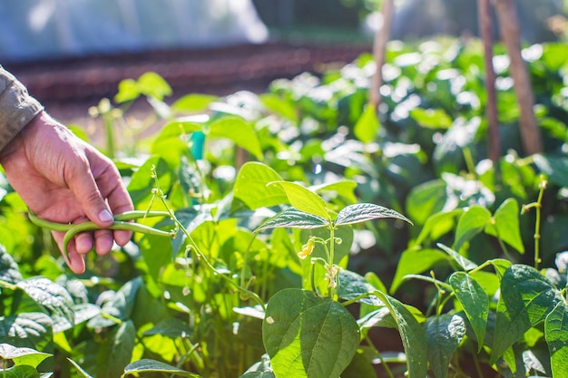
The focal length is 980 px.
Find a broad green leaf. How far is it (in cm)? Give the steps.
Location: (521, 305)
Edge pixels: (492, 363), (538, 271)
Span in pixels = √((538 − 492)² + (363 − 271)²) = 103 px
Real span ≈ 8.7 cm
Distance = focal length × real span / span in pixels = 980 × 8.7 / 103 = 82.8 cm
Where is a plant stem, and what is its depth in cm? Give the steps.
Location: (197, 248)
Edge pixels: (151, 169), (264, 310)
Span in pixels = √((264 − 151)² + (310 − 169)²) = 181 px
Real span ≈ 16.5 cm
Distance = focal length × real span / span in pixels = 980 × 16.5 / 181 = 89.3 cm
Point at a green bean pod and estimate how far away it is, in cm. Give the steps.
Location: (93, 227)
Edge pixels: (34, 223), (170, 216)
Span in pixels = √((170 − 34)² + (223 − 216)²) = 136 px
Real span ≈ 12.5 cm
Distance = focal length × real span / span in pixels = 980 × 12.5 / 136 = 90.1 cm
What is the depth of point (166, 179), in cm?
103.6
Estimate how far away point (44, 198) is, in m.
0.96
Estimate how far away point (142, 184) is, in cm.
100.6
